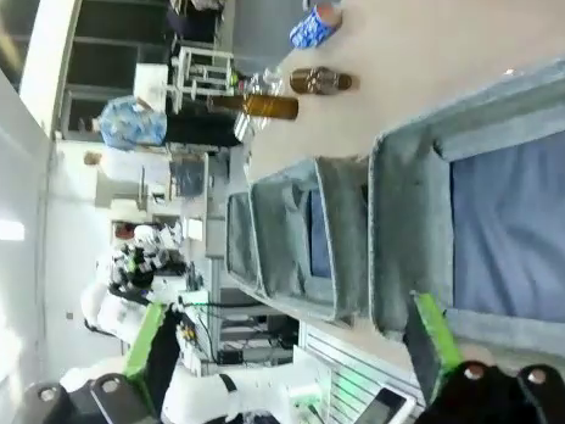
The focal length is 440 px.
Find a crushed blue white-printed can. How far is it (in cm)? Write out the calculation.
Pixel: (322, 21)
Endpoints: (305, 17), (326, 38)
Apparent size = sqrt((326 - 305)^2 + (38 - 17)^2) = 30 px
Real size ≈ 5.4 cm
Depth = focal length * real size / apparent size = 440 * 5.4 / 30 = 79.2 cm
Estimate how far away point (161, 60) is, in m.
5.85
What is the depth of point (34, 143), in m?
4.97
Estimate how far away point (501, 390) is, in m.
0.09
